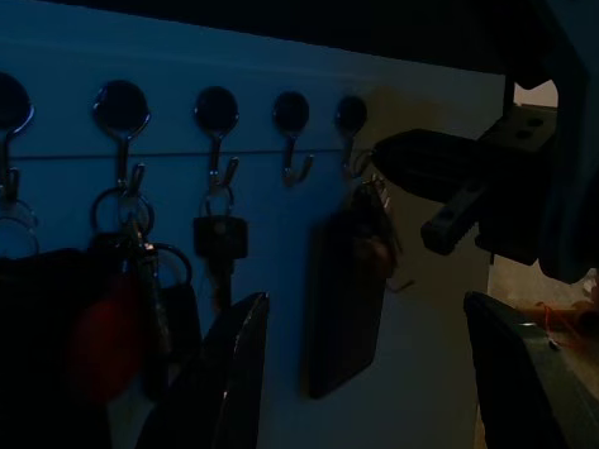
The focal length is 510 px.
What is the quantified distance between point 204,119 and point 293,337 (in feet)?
0.402

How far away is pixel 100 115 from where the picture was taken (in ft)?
0.587

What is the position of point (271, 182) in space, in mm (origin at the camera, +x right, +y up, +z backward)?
(-13, 20, -242)

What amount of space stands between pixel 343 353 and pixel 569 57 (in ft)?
0.620

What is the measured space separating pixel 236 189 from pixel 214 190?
0.037ft

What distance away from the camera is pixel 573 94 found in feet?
0.514

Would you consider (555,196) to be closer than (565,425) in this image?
No

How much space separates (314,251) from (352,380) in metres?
0.089

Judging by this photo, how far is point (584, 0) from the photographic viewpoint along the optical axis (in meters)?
0.148

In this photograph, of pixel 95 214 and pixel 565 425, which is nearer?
pixel 565 425

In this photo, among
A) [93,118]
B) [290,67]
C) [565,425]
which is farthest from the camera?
[290,67]

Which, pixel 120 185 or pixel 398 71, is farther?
pixel 398 71

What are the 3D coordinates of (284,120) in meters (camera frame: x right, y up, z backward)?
(-0.007, 0.049, -0.241)

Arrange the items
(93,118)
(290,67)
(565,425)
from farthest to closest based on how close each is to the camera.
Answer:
(290,67)
(93,118)
(565,425)

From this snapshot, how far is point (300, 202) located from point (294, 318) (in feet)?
0.201

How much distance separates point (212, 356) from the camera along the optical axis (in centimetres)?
8.4

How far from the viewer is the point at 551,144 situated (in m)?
0.190

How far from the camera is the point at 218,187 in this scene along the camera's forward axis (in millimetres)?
221

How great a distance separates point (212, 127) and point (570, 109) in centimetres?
13.6

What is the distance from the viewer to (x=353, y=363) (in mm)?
288

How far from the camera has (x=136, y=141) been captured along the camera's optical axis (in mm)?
190

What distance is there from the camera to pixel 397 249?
27.7 cm

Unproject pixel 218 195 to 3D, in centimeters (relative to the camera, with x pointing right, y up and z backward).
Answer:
(-3.5, 1.3, -22.1)
